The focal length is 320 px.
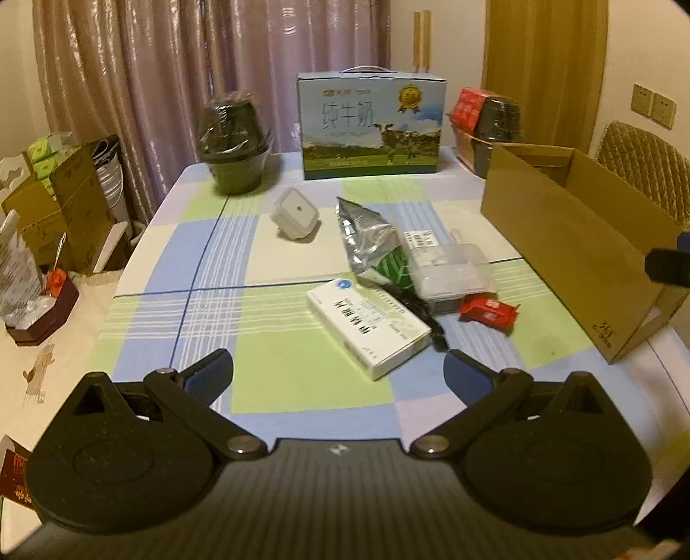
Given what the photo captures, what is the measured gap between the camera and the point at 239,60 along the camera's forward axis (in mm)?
1148

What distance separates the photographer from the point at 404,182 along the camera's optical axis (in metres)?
0.59

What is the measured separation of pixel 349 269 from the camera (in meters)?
0.41

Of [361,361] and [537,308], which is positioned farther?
[537,308]

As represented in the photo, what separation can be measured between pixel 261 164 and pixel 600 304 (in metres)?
0.57

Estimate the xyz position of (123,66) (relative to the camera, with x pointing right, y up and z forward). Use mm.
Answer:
(-999, 957, 992)

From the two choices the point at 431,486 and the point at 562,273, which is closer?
the point at 431,486

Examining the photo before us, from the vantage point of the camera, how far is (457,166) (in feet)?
2.16

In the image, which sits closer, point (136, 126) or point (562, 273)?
point (562, 273)

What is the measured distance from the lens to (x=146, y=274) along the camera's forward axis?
40.3 cm

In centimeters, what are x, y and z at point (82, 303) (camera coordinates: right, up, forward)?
(-77.2, -9.0, 73.5)

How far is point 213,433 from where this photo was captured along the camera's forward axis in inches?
2.47

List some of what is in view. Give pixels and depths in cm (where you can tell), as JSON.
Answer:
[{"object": "white square container", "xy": [296, 213], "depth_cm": 43.9}, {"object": "chair", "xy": [643, 168]}, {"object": "red snack packet", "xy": [490, 310], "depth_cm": 31.5}, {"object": "blue milk carton", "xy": [373, 129], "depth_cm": 55.0}, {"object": "black cable", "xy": [421, 312]}, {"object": "clear plastic case", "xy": [451, 269]}]

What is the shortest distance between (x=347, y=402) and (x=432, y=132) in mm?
518

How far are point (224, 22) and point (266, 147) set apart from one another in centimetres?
107.2

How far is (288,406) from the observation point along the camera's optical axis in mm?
266

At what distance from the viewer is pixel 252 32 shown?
1.10m

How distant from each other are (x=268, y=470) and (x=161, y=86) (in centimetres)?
163.2
